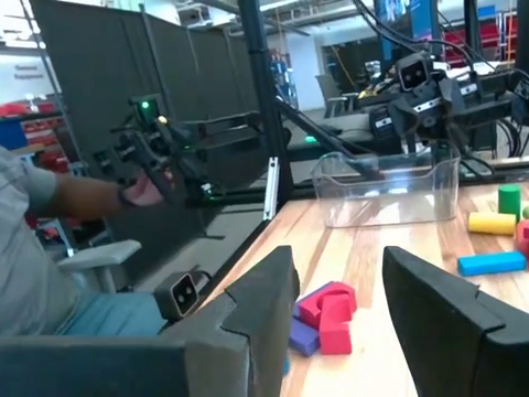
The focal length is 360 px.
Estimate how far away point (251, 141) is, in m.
0.861
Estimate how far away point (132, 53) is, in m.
1.897
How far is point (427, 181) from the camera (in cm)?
57.8
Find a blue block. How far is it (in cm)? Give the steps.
Location: (499, 263)
Opposite edges: (457, 267), (525, 259)
Span in the image = √((525 - 457)² + (267 - 259)²) = 68 px
True span ≈ 7.9 cm
Distance = focal length × true span / span in the image = 360 × 7.9 / 68 = 41.8 cm
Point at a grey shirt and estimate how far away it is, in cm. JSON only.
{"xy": [12, 293], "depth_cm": 54.7}
